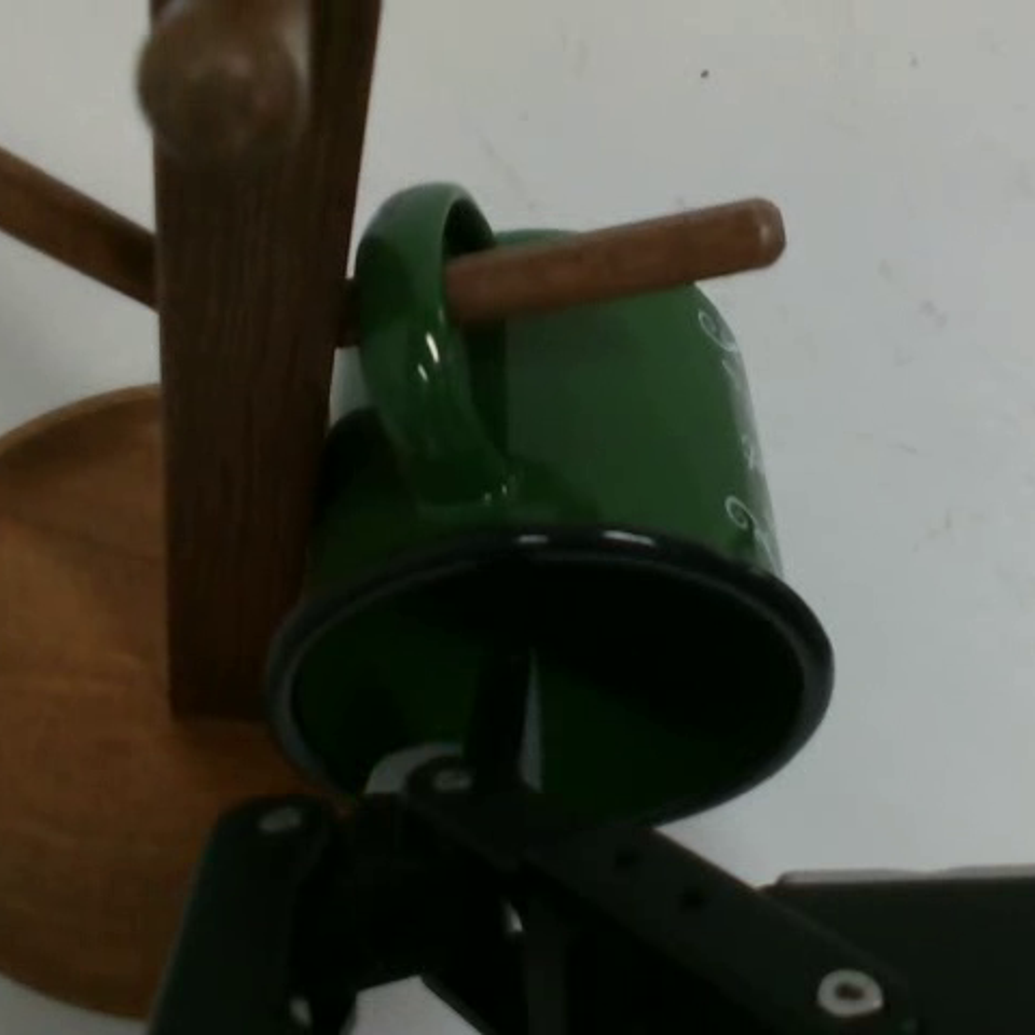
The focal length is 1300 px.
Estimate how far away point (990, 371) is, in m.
0.412
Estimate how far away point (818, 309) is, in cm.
40.6
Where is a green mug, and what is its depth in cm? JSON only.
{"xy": [542, 497], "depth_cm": 18.1}
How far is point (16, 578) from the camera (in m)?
0.281
